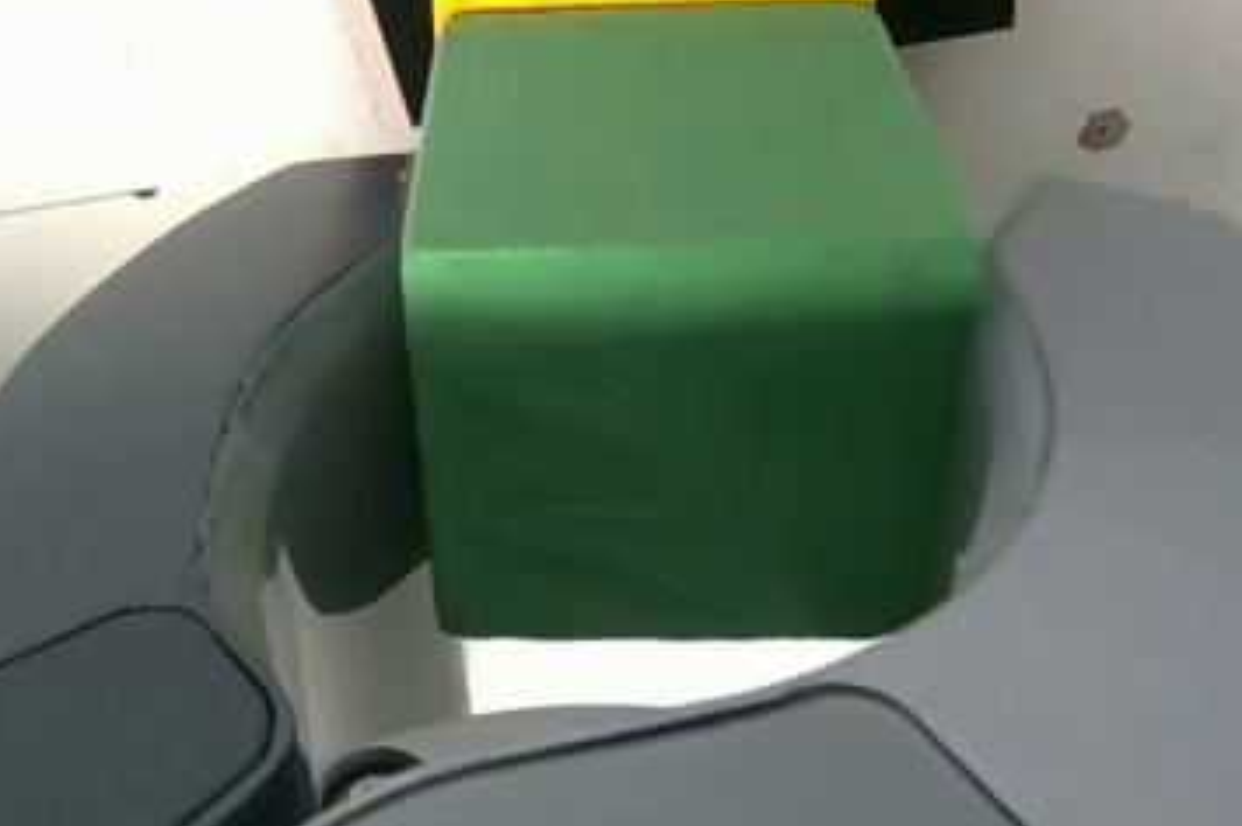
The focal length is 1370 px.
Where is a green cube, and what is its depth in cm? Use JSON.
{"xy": [694, 274], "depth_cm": 9.1}
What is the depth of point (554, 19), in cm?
11.8
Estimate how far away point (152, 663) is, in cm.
7.3
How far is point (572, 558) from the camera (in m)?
0.103
